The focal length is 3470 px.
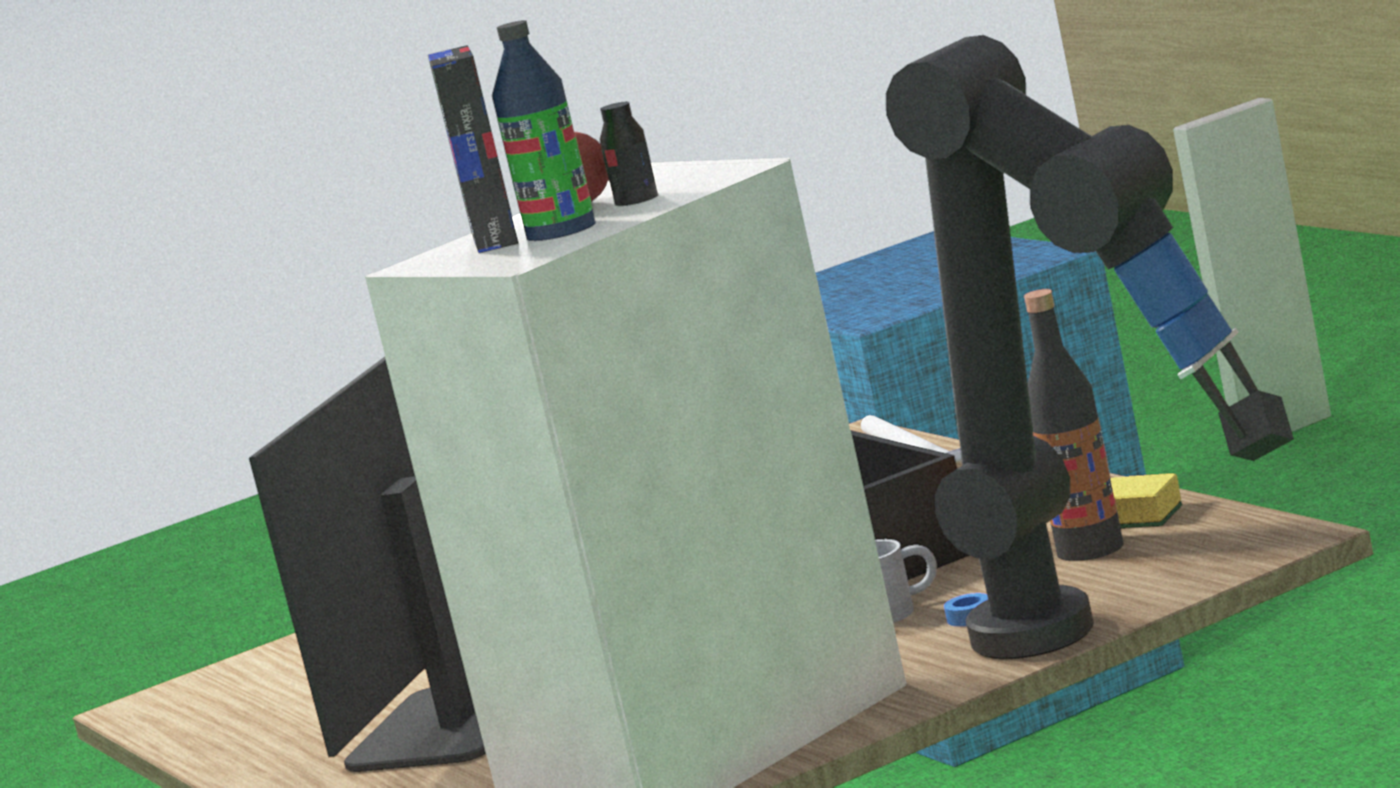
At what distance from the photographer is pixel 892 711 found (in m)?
3.530

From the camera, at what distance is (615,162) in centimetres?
340.7

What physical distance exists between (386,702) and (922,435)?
1076 mm

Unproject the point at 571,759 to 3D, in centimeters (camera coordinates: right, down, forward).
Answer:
(-12.6, 35.7, 339.3)

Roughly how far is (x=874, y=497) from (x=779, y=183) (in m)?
0.564

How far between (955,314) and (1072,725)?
95.71 inches

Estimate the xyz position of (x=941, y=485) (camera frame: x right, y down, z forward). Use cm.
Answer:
(25.0, 9.5, 358.8)

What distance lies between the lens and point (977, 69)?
11.289 ft

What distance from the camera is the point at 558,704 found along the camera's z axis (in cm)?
337.8

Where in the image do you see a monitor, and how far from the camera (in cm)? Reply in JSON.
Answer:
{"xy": [365, 581], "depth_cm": 364.6}

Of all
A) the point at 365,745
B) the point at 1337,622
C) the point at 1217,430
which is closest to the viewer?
the point at 365,745

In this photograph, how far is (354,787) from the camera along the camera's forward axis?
3674 mm

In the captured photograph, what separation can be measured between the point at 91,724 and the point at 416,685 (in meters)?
0.420

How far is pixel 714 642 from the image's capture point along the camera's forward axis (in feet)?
11.158

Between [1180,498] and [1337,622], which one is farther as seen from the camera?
[1337,622]

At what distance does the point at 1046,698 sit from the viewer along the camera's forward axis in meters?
5.847

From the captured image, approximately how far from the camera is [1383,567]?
6.251m

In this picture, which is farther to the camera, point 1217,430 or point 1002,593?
point 1217,430
